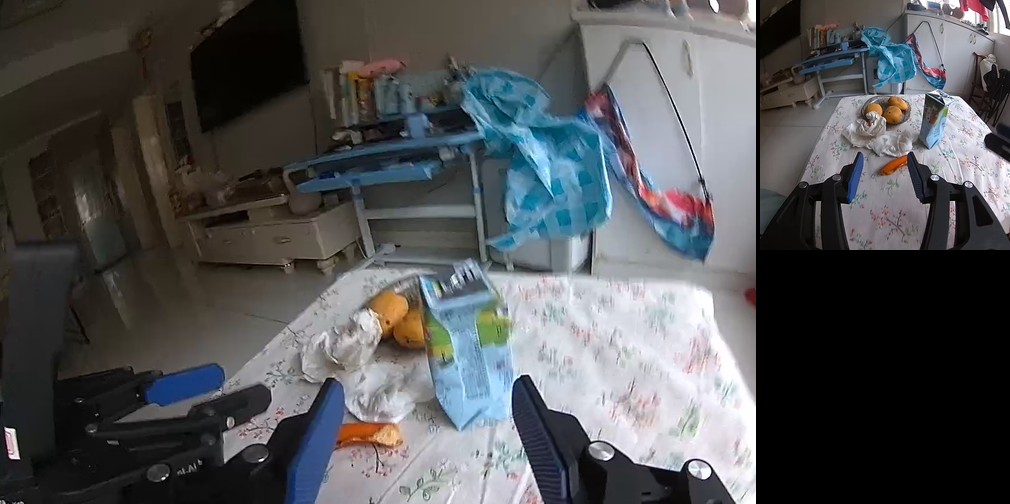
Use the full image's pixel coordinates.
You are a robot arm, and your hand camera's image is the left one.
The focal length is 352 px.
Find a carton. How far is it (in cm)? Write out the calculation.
Position in the image: (468, 349)
Opposite edges: (426, 349), (510, 339)
Size in the image = √((510 - 426)² + (349 - 339)²) = 85 px
Physical size ≈ 6.0 cm
Depth = focal length × physical size / size in the image = 352 × 6.0 / 85 = 24.8 cm
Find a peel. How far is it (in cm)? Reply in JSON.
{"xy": [368, 433], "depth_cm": 26.4}
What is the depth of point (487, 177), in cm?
124.9
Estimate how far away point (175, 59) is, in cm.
184.5
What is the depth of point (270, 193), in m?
1.648
